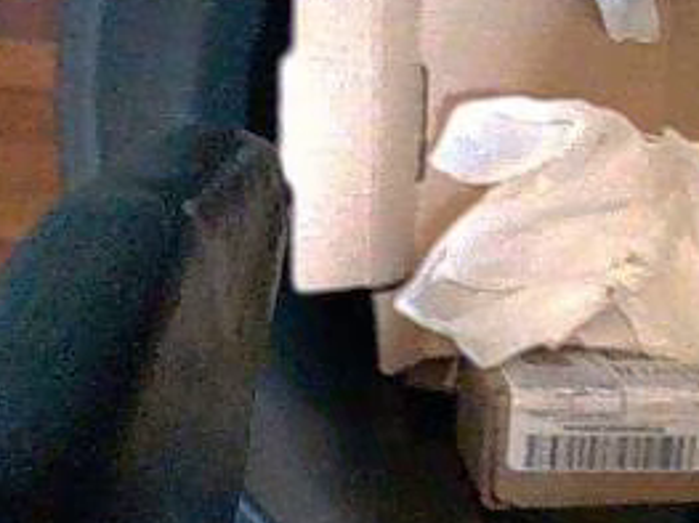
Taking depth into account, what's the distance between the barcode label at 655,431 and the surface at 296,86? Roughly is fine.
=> 16 cm
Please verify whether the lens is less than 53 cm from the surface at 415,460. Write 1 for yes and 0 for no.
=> 1
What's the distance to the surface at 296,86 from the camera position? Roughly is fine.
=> 33 cm
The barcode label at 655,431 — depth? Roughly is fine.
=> 33 cm
